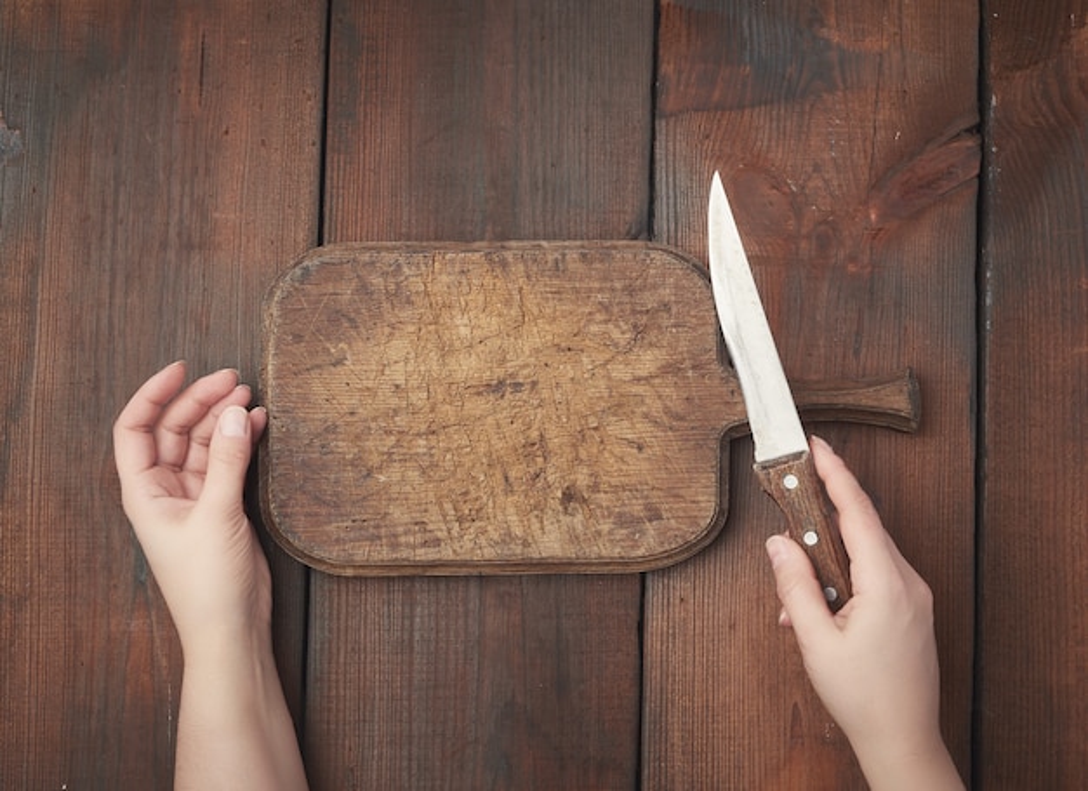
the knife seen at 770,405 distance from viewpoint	761 millimeters
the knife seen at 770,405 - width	24 millimeters
